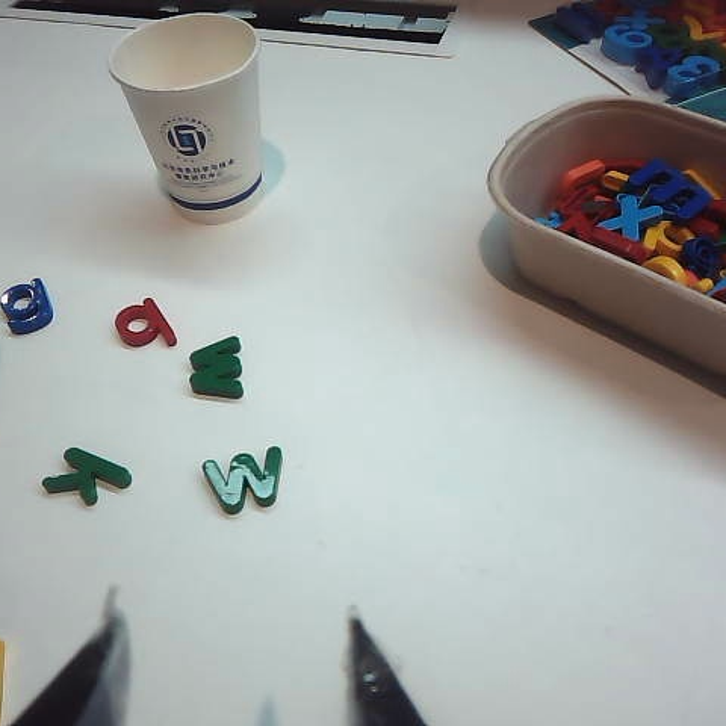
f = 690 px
What's the horizontal offset of the paper cup from the tool tip in this view? Estimate: 2.3 in to the left.
in gripper-cam coordinates, is the paper cup an up move or a down move? It's up.
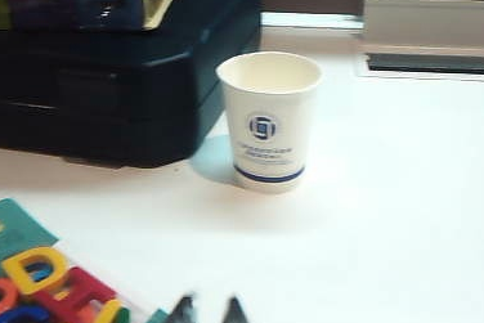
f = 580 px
What's the horizontal offset of the paper cup from the tool tip in this view? Estimate: 0.1 in to the right.
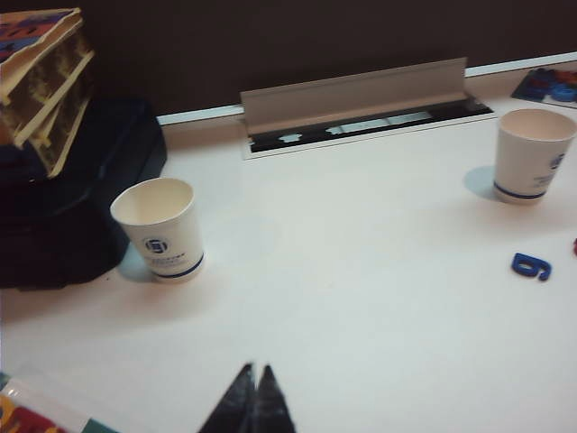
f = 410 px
What's the horizontal offset of the paper cup at (153, 211) from the tool tip in this view? Estimate: 5.2 in to the left.
